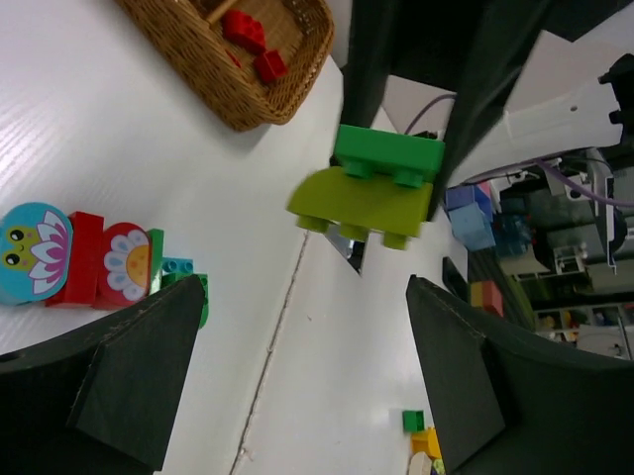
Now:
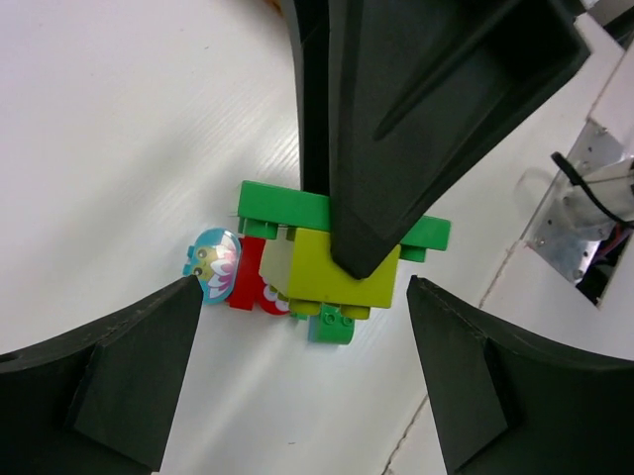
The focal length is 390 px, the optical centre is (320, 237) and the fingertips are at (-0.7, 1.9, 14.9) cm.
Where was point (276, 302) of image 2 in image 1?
[124, 290]
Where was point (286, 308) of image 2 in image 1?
[136, 296]
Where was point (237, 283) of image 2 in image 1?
[71, 272]
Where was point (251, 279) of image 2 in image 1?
[90, 266]
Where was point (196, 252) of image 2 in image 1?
[7, 234]
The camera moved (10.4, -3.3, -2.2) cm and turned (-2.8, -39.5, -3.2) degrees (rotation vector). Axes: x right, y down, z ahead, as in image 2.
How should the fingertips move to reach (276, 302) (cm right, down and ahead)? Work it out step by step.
In image 1: (124, 290)
Lens distortion: small
With the camera's turn undone = (124, 290) rotated by (2.8, 39.5, 3.2) degrees = (407, 264)
Shift in x = 407 − 276 = 131 px
Pixels from centre = 407 − 320 = 87 px
Depth = (focal length × move right − pixels from centre × move ahead) / shift = (390 × 10.4 − 87 × (-2.2)) / 131 = (4056 − (-191.4)) / 131 = 4247.4 / 131 = 32.4 cm
Right of the camera = (x − centre x) × depth / focal length = (276 − 320) × 32.4 / 390 = -3.7 cm
Down from the camera = (y − centre y) × depth / focal length = (302 − 237) × 32.4 / 390 = 5.4 cm
From the fingertips = (right, down, depth) − fingertips = (-3.7, 5.4, 32.4) − (-0.7, 1.9, 14.9) = (-3.0, 3.5, 17.5) cm
Between the fingers? no
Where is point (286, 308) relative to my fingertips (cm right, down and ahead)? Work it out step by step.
In image 1: (136, 296)
Lens distortion: small
With the camera's turn undone = (136, 296) rotated by (2.8, 39.5, 3.2) degrees = (417, 270)
Shift in x = 417 − 286 = 131 px
Pixels from centre = 417 − 320 = 97 px
Depth = (focal length × move right − pixels from centre × move ahead) / shift = (390 × 10.4 − 97 × (-2.2)) / 131 = (4056 − (-213.4)) / 131 = 4269.4 / 131 = 32.6 cm
Right of the camera = (x − centre x) × depth / focal length = (286 − 320) × 32.6 / 390 = -2.8 cm
Down from the camera = (y − centre y) × depth / focal length = (308 − 237) × 32.6 / 390 = 5.9 cm
From the fingertips = (right, down, depth) − fingertips = (-2.8, 5.9, 32.6) − (-0.7, 1.9, 14.9) = (-2.1, 4.0, 17.7) cm
Between the fingers? no
